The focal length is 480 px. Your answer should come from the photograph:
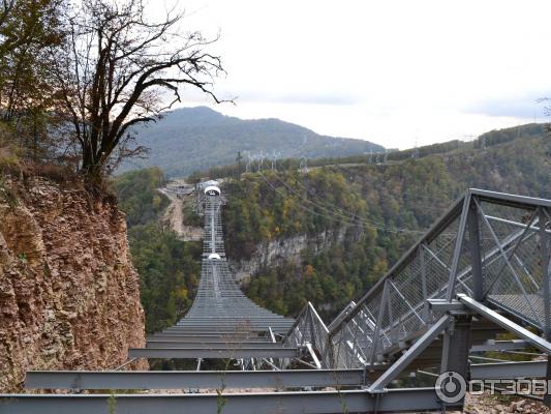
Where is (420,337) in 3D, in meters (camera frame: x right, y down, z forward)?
(1.40, 1.27, 4.63)

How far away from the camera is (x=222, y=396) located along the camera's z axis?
3.06m

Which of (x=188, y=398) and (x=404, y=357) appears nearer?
(x=188, y=398)

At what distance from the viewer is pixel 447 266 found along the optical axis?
16.2ft

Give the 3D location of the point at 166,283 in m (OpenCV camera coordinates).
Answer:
(-10.63, 7.45, 47.02)

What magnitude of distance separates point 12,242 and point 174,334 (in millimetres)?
6465

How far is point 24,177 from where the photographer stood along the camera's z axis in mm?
6115

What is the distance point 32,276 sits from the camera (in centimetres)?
547

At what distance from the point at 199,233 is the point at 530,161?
5479cm

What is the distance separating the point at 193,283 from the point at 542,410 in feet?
153

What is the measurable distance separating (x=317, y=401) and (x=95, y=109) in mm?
6599

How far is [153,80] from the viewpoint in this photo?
8674 millimetres

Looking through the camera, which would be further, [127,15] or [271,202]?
[271,202]

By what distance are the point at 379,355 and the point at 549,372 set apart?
2.40 meters

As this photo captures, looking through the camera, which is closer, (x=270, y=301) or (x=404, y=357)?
(x=404, y=357)

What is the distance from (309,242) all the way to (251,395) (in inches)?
2452

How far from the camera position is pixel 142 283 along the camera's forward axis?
1699 inches

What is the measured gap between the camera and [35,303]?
17.9 feet

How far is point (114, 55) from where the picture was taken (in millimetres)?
8405

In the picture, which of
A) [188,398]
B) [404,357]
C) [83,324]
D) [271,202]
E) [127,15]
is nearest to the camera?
[188,398]

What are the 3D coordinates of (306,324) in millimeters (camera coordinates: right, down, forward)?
(654, 2468, 10065)

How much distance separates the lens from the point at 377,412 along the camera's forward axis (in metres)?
3.93

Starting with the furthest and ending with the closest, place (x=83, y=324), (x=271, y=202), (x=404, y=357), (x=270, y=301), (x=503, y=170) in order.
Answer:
(x=503, y=170)
(x=271, y=202)
(x=270, y=301)
(x=83, y=324)
(x=404, y=357)
